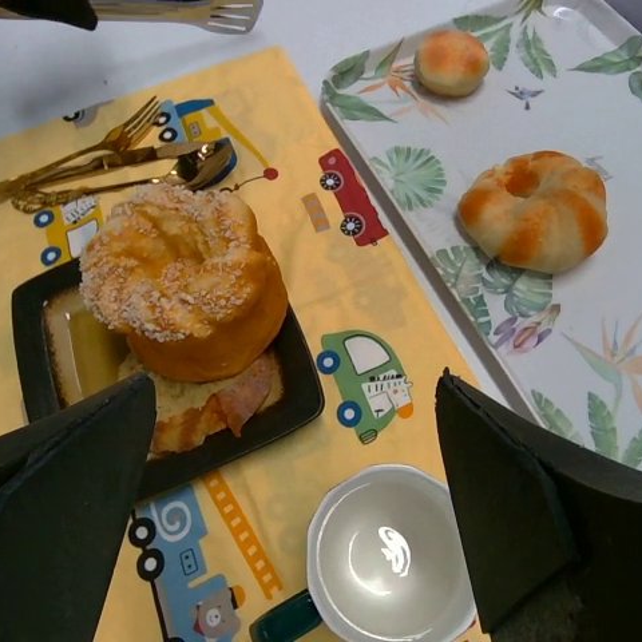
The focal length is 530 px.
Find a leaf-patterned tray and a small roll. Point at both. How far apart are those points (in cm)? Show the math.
Leaf-patterned tray: pixel (621, 348), depth ≈ 38.7 cm
Small roll: pixel (452, 60), depth ≈ 46.3 cm
Difference in the image plane ≈ 27.4 cm
Depth difference = 46.3 − 38.7 = 7.6 cm
Total distance = √(difference in the image plane² + depth difference²) = √(27.4² + 7.6²) = 28.4 cm
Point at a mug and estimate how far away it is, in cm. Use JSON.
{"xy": [389, 581], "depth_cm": 32.0}
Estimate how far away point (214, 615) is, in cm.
33.0
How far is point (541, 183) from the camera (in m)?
0.411
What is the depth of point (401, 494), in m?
0.276
